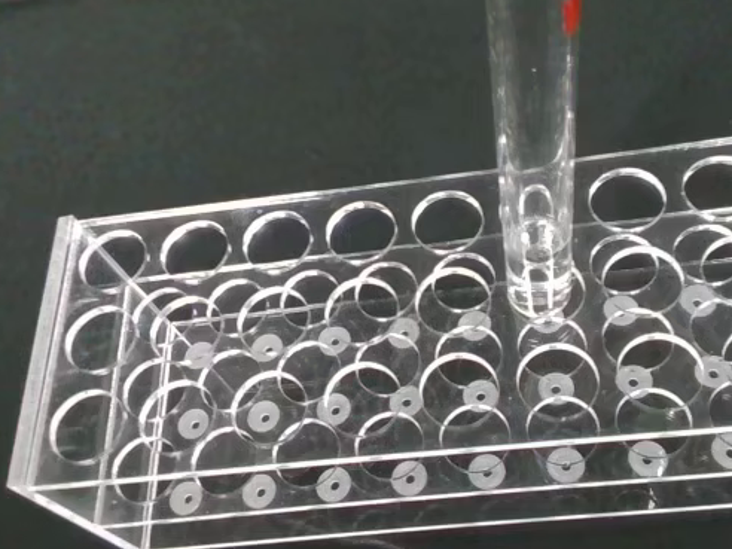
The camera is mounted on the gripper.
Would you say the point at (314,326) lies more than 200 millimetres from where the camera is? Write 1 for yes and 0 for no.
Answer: 1
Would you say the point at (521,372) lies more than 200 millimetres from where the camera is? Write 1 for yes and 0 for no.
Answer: 1
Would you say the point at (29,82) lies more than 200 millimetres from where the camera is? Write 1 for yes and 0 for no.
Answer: 1
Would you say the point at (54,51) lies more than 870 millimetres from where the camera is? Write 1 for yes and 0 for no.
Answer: 0
